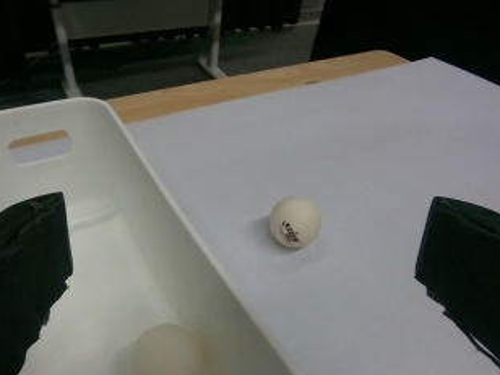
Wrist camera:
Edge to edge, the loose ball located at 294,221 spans 3.9 centimeters.
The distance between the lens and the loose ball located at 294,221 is 26.1 centimeters.
